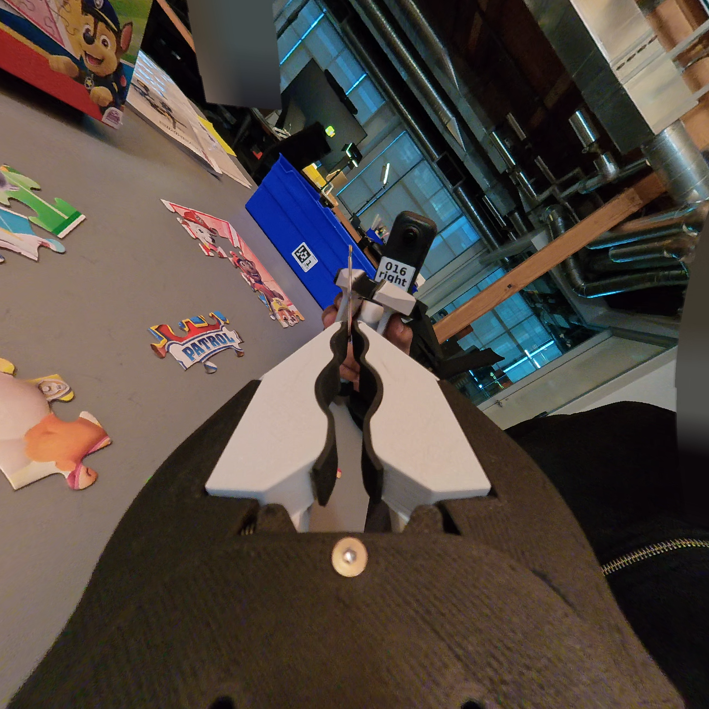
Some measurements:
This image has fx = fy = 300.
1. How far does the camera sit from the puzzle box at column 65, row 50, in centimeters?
That's 21.1 centimeters.
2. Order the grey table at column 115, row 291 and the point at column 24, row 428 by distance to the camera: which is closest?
The nearer one is the point at column 24, row 428.
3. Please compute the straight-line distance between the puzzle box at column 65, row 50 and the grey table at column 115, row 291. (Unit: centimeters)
Looks like 19.2 centimeters.
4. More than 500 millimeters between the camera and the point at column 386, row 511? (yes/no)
No.
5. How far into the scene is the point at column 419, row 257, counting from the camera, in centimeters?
Estimated at 31.7 centimeters.
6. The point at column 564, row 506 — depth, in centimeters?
The depth is 6.2 centimeters.
